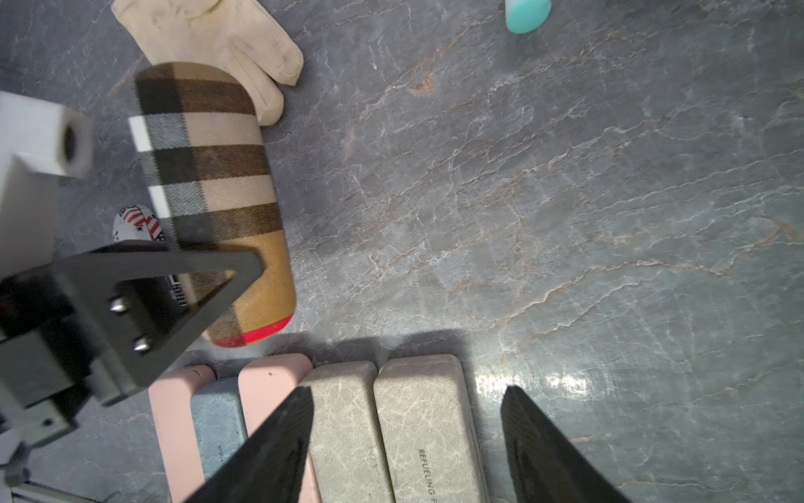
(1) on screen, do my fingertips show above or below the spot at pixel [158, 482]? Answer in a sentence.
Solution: The fingertips appear above the spot at pixel [158, 482] in the camera image.
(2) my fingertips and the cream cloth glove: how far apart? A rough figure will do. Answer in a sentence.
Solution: The separation between the fingertips and the cream cloth glove measures 34 centimeters.
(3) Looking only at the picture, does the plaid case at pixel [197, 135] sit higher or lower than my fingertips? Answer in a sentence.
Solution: In the picture, the plaid case at pixel [197, 135] appears higher than the fingertips.
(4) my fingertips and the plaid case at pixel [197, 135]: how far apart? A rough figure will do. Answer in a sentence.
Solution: The separation between the fingertips and the plaid case measures 16 centimeters.
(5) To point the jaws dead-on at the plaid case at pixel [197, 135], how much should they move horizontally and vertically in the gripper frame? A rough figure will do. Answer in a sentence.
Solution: Aligning the claw with the plaid case at pixel [197, 135] in the end effector's frame takes 11 centimeters left and 7 centimeters up.
